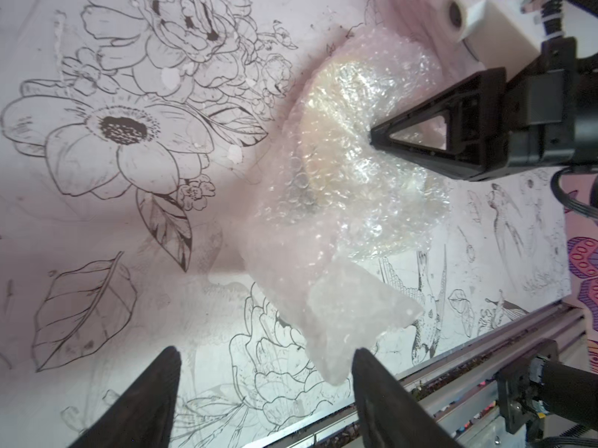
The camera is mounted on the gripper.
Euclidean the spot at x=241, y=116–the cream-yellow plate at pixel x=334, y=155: 7.2cm
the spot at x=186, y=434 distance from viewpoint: 14.2cm
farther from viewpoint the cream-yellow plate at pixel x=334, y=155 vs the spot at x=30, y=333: The cream-yellow plate at pixel x=334, y=155
